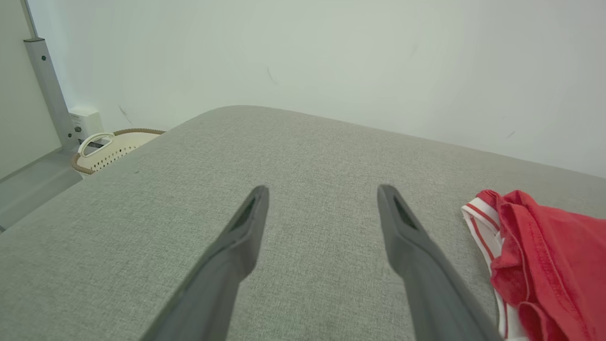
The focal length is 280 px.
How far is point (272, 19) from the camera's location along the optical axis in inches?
23.42

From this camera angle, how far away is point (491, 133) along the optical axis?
0.579m

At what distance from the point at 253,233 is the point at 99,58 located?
92.3 centimetres

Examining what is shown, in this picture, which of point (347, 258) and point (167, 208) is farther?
point (167, 208)

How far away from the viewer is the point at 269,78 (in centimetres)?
65.5

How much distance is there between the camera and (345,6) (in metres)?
0.547

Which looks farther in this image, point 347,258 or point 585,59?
point 585,59

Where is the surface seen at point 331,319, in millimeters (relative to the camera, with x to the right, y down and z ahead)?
(19, 102, 187)

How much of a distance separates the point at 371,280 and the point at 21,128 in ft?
3.178

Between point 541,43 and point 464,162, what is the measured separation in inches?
13.67

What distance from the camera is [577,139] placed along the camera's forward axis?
1.761 ft

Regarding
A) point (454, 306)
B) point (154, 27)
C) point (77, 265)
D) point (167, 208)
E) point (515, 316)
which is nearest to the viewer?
point (454, 306)

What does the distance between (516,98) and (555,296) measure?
521 mm

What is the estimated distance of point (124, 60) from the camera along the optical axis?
0.737 meters

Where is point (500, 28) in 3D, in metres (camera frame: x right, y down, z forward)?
(0.381, -0.274, 0.492)

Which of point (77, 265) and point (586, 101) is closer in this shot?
point (77, 265)

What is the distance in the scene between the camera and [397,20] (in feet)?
1.749

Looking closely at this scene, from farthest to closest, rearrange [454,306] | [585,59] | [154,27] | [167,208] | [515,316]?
[154,27] > [585,59] > [167,208] > [515,316] > [454,306]

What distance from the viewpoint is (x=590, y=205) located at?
313 mm

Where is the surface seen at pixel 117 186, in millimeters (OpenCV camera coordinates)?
(-197, 17, 297)

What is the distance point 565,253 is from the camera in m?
0.187

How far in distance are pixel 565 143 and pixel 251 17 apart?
0.745m

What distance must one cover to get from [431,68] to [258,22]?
0.388 meters
